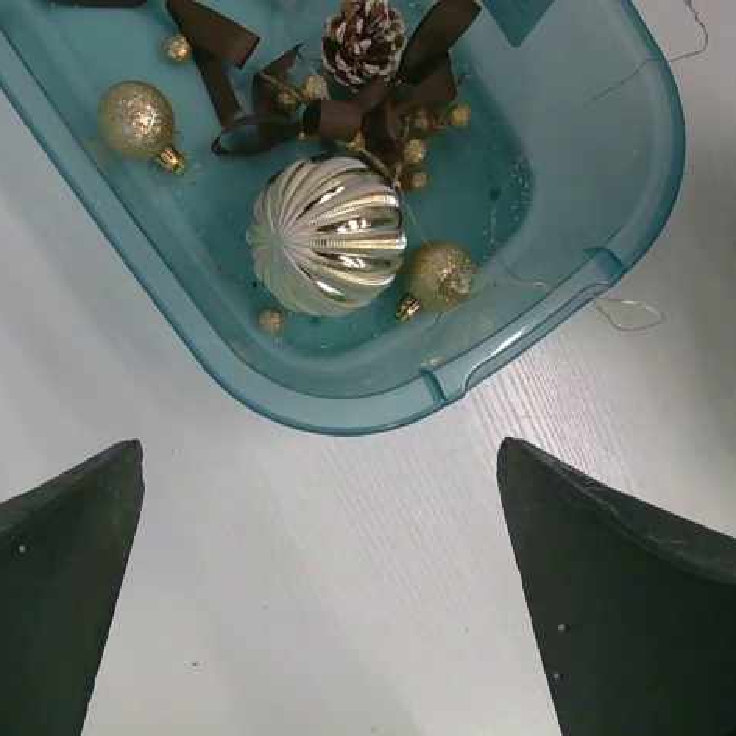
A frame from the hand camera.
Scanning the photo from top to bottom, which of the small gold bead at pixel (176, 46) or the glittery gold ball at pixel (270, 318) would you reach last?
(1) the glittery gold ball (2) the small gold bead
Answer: 1
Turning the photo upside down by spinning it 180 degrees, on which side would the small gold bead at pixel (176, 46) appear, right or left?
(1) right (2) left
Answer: 1
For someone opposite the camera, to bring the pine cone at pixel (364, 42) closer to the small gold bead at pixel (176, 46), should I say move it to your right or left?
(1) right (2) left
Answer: 1
